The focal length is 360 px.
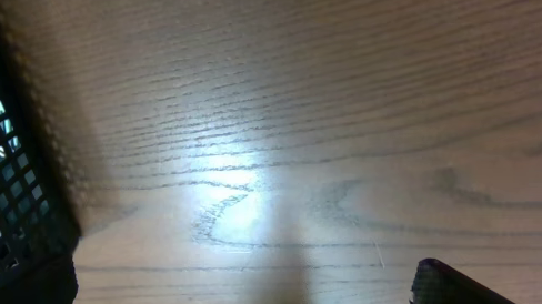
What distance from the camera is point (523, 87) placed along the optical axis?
0.212 meters

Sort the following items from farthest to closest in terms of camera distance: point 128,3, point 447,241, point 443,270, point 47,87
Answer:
point 447,241 → point 47,87 → point 128,3 → point 443,270

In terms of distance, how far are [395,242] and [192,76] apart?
0.182 metres

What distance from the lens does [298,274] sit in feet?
0.930

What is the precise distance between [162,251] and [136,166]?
7.7 centimetres

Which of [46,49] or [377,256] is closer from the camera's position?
[46,49]

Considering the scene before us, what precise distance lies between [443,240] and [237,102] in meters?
0.173

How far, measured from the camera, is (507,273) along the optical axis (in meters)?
0.271

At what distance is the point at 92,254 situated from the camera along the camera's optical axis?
0.287m

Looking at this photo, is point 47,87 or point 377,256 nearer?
point 47,87

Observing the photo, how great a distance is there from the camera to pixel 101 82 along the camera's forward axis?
0.729 ft

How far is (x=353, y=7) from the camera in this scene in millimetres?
197

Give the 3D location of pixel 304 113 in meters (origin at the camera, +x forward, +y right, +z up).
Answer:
(0.225, 0.020, 0.024)

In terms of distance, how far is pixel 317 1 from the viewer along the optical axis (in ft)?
0.646

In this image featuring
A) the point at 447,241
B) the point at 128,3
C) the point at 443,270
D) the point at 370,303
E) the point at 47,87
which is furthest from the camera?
the point at 370,303

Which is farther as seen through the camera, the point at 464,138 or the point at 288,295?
the point at 288,295

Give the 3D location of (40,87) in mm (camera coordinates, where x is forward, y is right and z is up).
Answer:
(225, -152, 43)

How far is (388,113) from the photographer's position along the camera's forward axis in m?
0.223

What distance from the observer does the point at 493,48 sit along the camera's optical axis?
0.667ft

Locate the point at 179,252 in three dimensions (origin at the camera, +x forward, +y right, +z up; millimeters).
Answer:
(281, -73, -80)

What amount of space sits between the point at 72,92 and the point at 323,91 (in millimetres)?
161

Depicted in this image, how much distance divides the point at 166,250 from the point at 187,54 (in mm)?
156

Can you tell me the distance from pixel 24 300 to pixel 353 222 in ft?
0.714
